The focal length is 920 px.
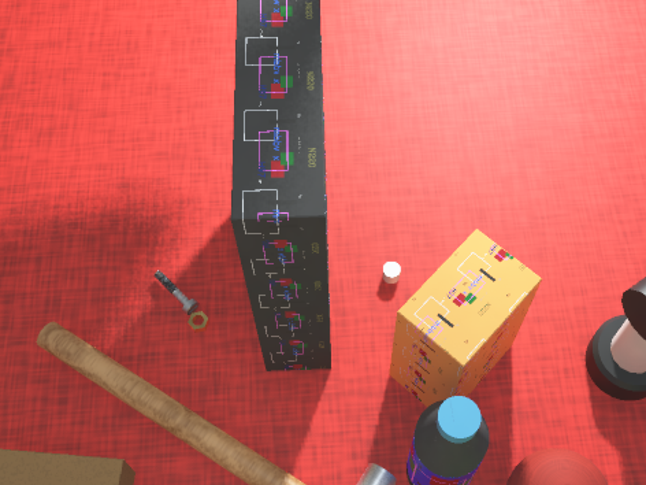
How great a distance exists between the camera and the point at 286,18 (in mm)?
634

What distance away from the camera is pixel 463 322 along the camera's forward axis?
0.679 metres

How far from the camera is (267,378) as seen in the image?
815mm

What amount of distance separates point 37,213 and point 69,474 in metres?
0.277

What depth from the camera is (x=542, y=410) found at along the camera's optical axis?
796 millimetres

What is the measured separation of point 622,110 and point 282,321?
0.452 meters

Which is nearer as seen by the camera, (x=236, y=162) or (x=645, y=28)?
(x=236, y=162)

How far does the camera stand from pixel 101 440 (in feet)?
2.604

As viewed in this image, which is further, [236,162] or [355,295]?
[355,295]

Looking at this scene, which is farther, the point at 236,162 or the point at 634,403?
the point at 634,403

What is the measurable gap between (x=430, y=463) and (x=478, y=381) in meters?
0.146

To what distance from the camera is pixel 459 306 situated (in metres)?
0.685

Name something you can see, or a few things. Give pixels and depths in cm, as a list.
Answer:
- hammer (231, 451): 76.1 cm
- box (461, 321): 67.9 cm
- bolt (177, 293): 84.1 cm
- bottle (446, 450): 65.0 cm

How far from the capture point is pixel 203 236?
88.0 cm

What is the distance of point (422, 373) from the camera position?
2.439 feet

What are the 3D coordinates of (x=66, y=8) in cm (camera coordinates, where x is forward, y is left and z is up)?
(101.0, 27.9, 25.4)

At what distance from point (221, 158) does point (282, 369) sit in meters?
0.232

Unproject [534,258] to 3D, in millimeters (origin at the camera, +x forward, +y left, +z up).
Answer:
(862, -200, -15)
